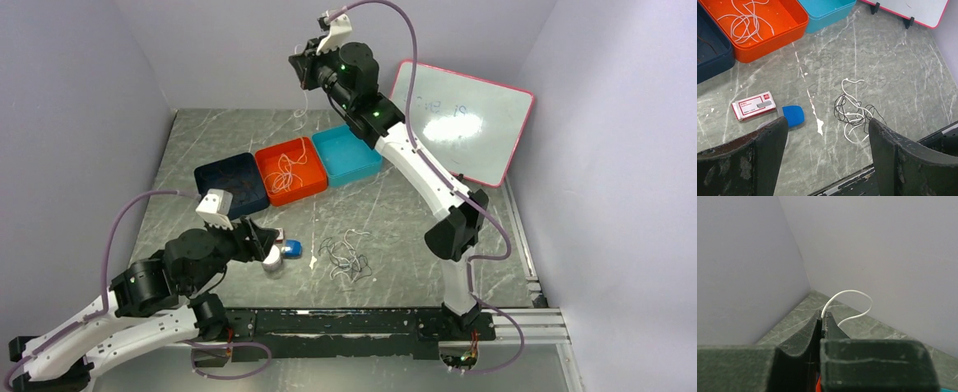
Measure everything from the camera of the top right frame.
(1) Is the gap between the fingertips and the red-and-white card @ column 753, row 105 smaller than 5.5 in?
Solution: no
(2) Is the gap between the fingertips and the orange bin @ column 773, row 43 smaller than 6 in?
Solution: no
